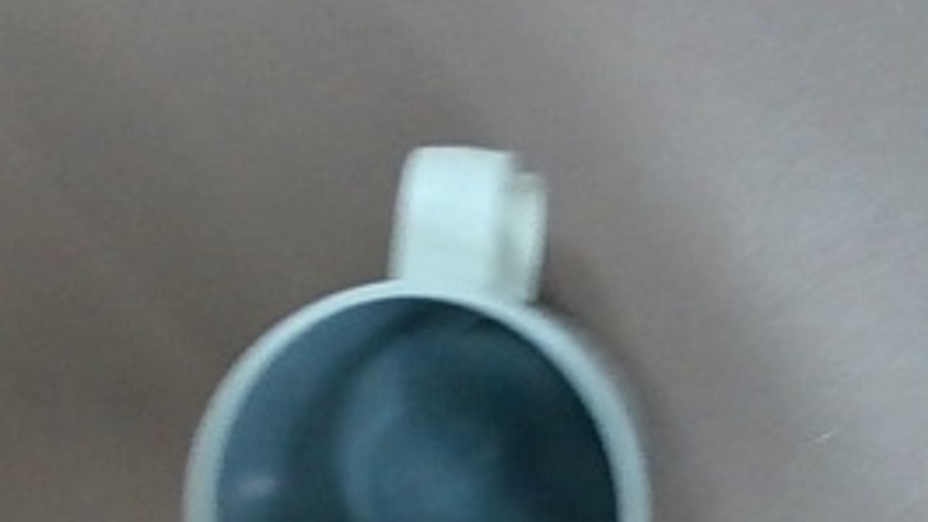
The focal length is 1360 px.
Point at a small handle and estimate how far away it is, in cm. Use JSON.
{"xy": [471, 204], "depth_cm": 26.5}
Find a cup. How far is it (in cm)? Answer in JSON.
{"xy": [414, 471], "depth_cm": 33.4}
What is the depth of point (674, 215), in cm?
31.8
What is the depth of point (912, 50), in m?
0.30
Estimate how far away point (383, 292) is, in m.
0.26
